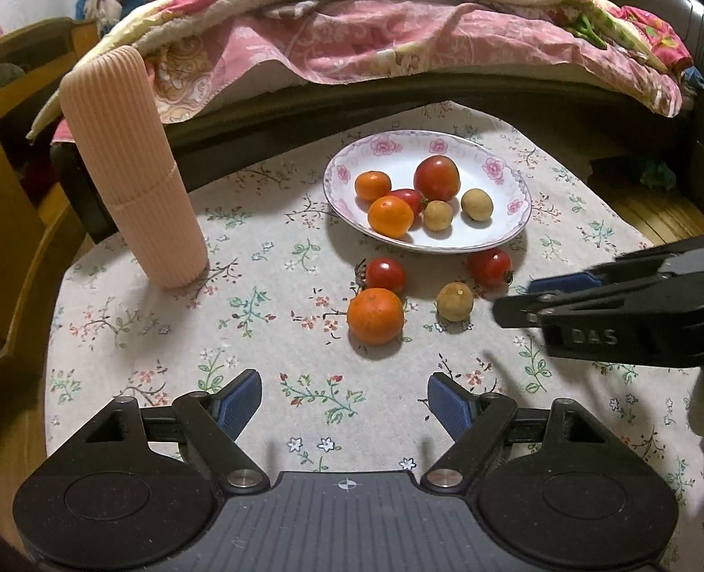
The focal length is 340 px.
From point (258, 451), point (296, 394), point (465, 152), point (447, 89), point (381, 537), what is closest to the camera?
point (381, 537)

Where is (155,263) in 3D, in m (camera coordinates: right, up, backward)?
(-0.149, 0.018, -0.226)

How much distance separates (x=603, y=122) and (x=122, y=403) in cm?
85.0

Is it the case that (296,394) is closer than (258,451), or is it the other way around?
(258,451)

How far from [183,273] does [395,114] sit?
284mm

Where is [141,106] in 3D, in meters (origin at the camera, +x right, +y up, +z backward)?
(-0.125, 0.109, -0.153)

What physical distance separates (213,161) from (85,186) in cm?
13.9

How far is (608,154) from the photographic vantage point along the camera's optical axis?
0.602 m

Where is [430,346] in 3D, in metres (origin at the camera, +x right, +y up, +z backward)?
(0.053, -0.040, -0.220)

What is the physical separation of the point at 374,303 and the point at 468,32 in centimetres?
37.5

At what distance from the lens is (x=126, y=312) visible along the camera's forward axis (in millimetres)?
238

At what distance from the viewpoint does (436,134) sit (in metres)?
0.332

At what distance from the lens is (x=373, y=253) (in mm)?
274

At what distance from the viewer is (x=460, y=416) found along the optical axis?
101 millimetres

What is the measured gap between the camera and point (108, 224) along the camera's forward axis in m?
0.289

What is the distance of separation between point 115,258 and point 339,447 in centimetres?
28.2

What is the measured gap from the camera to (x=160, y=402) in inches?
7.52

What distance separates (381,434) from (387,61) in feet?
1.100

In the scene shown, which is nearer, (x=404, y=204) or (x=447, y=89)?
(x=404, y=204)

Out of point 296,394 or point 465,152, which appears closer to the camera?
point 296,394

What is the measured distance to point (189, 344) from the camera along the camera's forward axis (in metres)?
0.223

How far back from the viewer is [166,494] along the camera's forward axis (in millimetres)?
48

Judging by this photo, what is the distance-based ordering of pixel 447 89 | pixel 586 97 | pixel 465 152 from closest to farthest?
pixel 465 152, pixel 447 89, pixel 586 97
